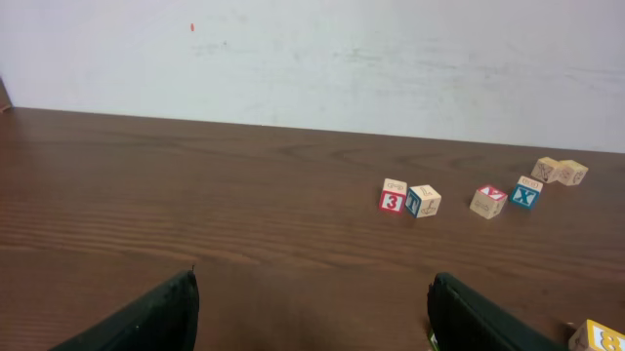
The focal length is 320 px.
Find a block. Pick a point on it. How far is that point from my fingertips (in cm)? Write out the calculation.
Where the fingertips would meet: at (312, 288), depth ~ 9.5 cm
Block: at (424, 198), depth ~ 38.7 cm
Ahead = object depth - fingertip depth = 38.7 - 9.5 = 29.2 cm
Right of the fingertips ~ 13.4 cm
Down from the fingertips ~ -0.6 cm
Distance = sqrt(ahead**2 + right**2 + down**2) = sqrt(29.2**2 + 13.4**2 + (-0.6)**2) = 32.1 cm
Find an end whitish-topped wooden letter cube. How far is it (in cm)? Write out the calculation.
Location: (395, 188)
Edges: (390, 210), (397, 181)
Size in the image = sqrt((397 - 390)**2 + (210 - 181)**2) = 30 px
Real size ~ 3.9 cm
Distance from the camera = focal length * real size / size in the image = 320 * 3.9 / 30 = 41.6 cm
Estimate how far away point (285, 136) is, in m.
0.571
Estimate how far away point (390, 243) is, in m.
0.356
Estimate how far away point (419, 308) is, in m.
0.286
